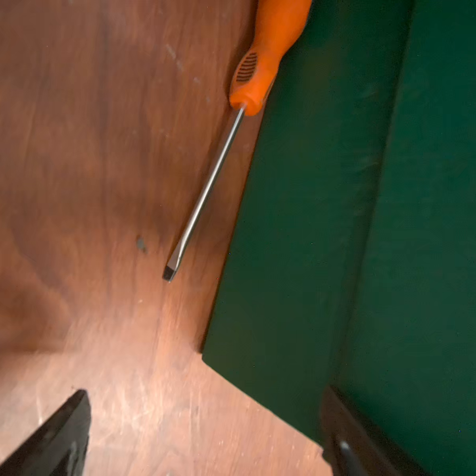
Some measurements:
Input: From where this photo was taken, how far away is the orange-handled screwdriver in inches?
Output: Estimated at 5.6 inches.
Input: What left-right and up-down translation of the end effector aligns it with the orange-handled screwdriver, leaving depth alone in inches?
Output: 1.5 inches to the right and 4.9 inches up in the gripper's own frame.
